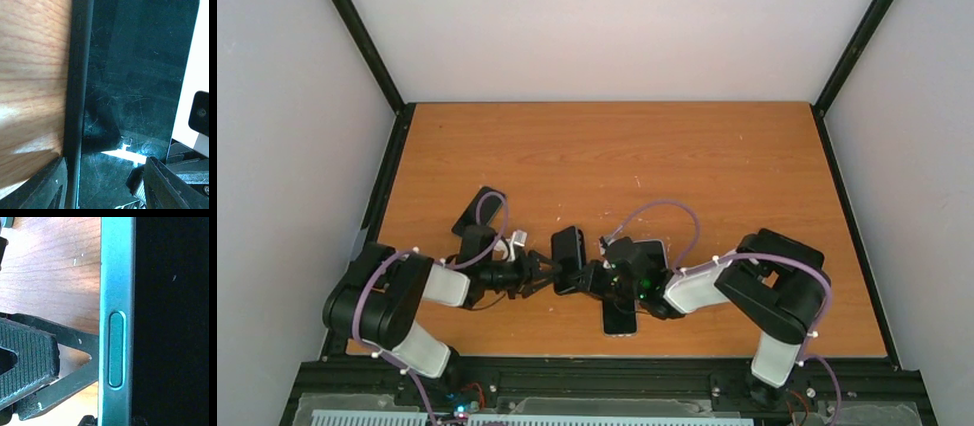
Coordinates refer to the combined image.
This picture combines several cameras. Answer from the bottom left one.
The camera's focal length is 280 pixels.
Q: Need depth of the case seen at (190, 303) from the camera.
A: 92 millimetres.
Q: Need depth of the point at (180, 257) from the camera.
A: 95 millimetres.
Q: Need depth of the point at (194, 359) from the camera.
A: 90 millimetres.
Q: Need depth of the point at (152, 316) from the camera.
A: 106 millimetres.
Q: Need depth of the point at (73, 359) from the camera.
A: 183 millimetres.
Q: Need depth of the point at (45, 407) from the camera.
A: 160 millimetres.
